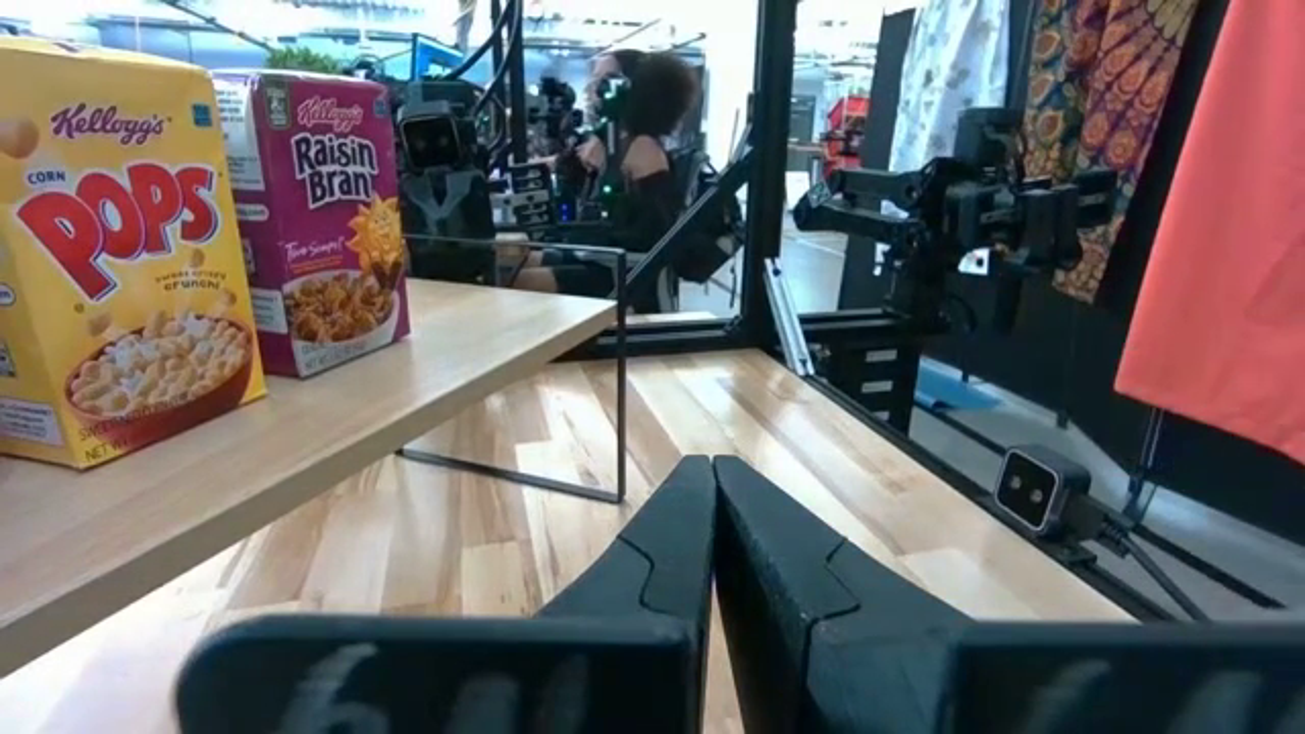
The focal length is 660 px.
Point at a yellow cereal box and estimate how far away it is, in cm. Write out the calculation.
Pixel: (129, 345)
Edges: (132, 54), (132, 449)
Span in pixels = 449 - 54 = 395 px
Physical span ≈ 12.7 cm
Distance = focal length * physical span / span in pixels = 660 * 12.7 / 395 = 21.2 cm
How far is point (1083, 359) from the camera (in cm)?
259.2
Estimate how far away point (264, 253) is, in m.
0.267
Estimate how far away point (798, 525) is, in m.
0.078
